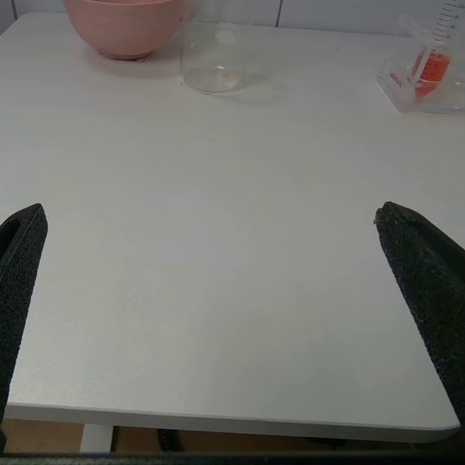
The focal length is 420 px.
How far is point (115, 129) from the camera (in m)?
0.40
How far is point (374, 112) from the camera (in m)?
0.44
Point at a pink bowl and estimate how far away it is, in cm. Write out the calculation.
Location: (125, 28)
Edges: (75, 30), (174, 30)
Apparent size = 174 - 75 = 99 px
Actual size ≈ 11.4 cm
Distance = focal length * actual size / apparent size = 420 * 11.4 / 99 = 48.4 cm
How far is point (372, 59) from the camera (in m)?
0.54
